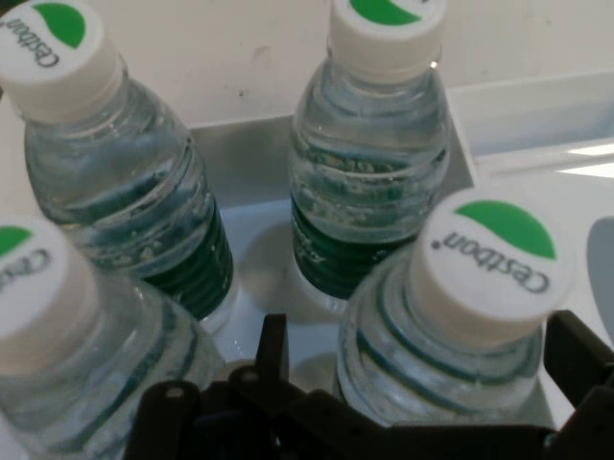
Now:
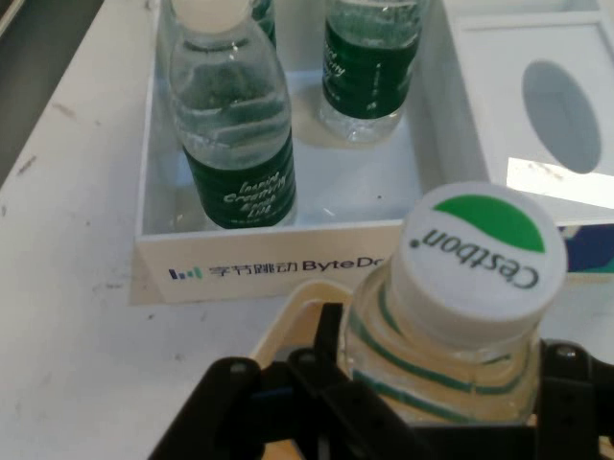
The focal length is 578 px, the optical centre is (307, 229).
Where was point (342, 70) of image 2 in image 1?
[321, 258]
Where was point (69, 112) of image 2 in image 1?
out of view
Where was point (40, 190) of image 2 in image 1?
out of view
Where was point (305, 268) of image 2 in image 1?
out of view
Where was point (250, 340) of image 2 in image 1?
out of view
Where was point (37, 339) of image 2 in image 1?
out of view
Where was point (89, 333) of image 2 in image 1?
out of view
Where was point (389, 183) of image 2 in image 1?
hidden
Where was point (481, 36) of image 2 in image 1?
[513, 186]
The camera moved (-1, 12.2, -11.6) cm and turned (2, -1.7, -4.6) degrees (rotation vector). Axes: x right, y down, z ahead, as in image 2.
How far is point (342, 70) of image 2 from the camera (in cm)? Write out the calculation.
In image 1: (321, 258)
Lens distortion: small
Corrected for the turn = (321, 258) rotated by (-2, 1.7, 4.6) degrees = (335, 280)
Parallax in y = 280 − 70 = 210 px
Pixels from centre = 280 − 229 = 51 px
Depth = (focal length × move down − pixels from centre × move ahead) ÷ parallax = (578 × 12.2 − 51 × (-11.6)) ÷ 210 = (7051.6 − (-591.6)) ÷ 210 = 7643.2 ÷ 210 = 36.4 cm
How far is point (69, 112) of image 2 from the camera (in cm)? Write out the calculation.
In image 1: out of view, so can't triangulate
Depth by eye ≈ 45.3 cm
